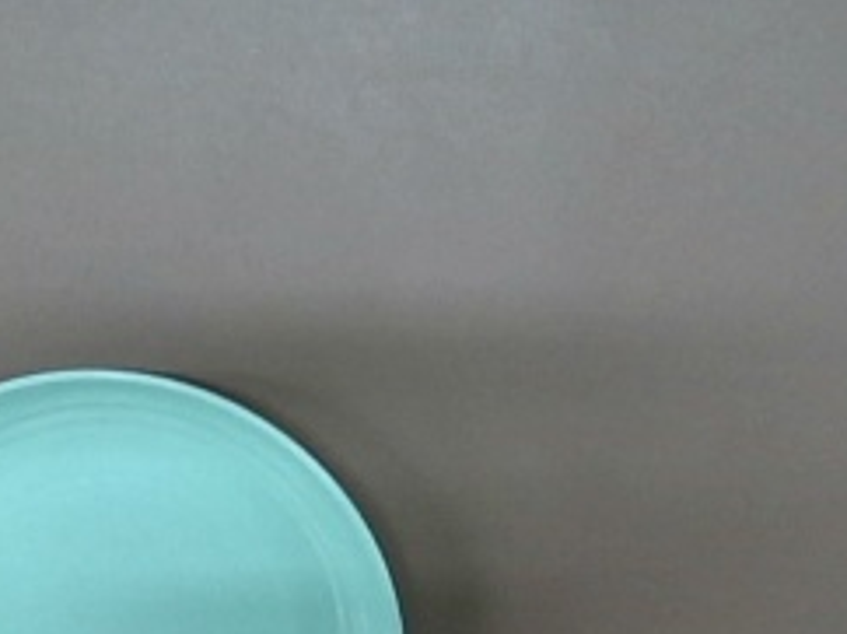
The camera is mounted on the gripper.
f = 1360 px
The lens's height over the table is 0.447 m.
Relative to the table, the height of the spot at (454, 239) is 0.000 m.
